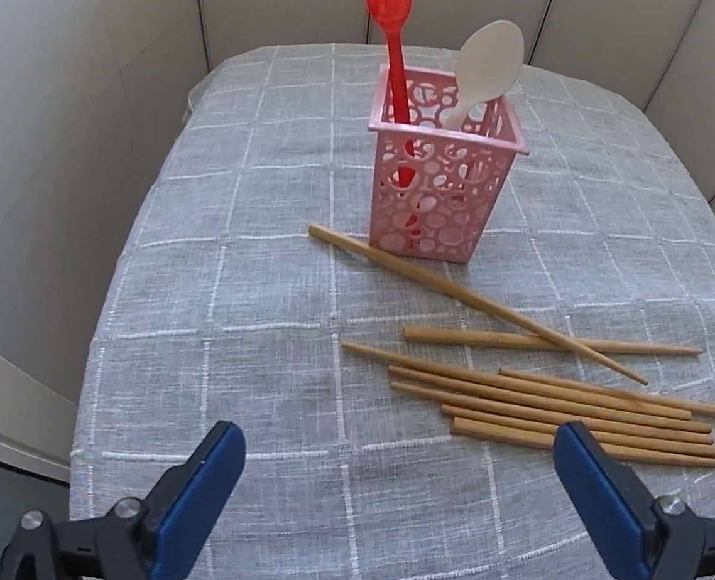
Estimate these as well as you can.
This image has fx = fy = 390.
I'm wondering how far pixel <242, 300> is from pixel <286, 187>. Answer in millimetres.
90
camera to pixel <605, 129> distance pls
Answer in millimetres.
335
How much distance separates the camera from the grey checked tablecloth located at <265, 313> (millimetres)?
197
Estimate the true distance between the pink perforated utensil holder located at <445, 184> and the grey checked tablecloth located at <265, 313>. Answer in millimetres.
112
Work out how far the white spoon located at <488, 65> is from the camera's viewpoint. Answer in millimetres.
169
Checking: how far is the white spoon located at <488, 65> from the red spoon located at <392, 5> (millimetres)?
62
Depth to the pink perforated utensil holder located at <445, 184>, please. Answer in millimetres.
178
